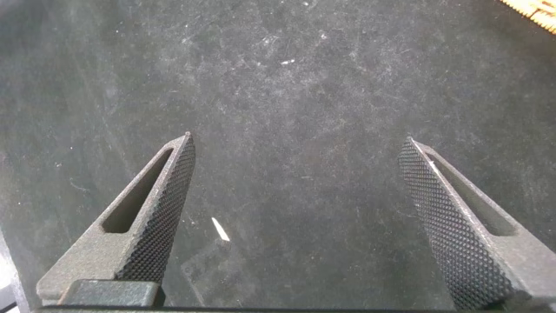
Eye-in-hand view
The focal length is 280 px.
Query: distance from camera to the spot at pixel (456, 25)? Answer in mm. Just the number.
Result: 207
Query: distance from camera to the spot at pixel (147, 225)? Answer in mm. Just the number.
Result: 85
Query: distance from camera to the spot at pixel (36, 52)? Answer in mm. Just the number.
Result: 316
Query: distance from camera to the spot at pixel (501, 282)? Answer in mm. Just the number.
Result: 71
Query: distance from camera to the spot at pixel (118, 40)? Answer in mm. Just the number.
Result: 289
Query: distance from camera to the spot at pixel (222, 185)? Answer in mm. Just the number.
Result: 227
